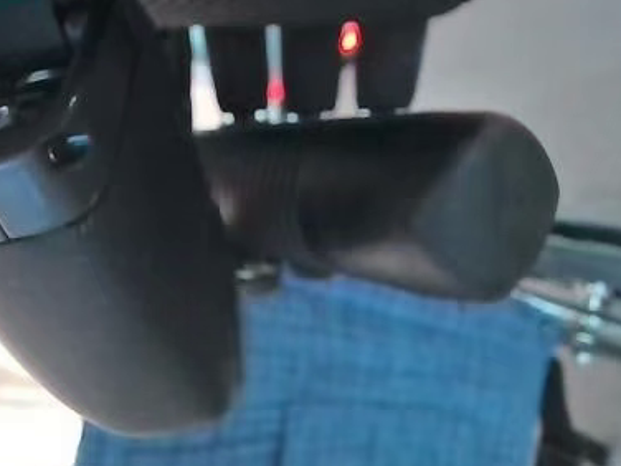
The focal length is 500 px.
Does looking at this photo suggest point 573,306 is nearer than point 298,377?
No

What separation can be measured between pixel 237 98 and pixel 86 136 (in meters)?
0.068

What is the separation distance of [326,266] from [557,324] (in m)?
0.323

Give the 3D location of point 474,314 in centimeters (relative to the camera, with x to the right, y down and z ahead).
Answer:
(9.4, 4.7, 31.2)

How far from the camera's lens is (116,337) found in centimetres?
6.9

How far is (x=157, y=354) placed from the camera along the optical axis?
75mm

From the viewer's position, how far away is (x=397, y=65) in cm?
11.8

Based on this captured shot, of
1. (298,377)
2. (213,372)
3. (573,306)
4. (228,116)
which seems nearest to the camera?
(213,372)

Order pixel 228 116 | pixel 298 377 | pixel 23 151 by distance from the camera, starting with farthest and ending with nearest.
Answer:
pixel 298 377
pixel 228 116
pixel 23 151

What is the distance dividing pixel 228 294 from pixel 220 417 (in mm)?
25

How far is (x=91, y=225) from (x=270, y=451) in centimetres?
17.9

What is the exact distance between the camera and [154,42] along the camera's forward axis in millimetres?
63

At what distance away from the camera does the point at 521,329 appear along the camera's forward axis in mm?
339

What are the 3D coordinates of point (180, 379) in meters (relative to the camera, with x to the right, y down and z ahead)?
(-0.021, 0.024, 0.081)

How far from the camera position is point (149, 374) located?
7.7 centimetres

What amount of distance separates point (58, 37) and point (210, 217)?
34 mm

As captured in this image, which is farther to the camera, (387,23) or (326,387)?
(326,387)

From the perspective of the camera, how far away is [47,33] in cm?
5.1

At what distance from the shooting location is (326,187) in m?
0.099

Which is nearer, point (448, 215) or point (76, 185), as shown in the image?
point (76, 185)

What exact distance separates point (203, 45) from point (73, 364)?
71mm

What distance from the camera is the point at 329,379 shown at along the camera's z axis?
237 millimetres

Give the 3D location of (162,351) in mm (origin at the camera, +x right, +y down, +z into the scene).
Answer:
(-22, 18, 75)
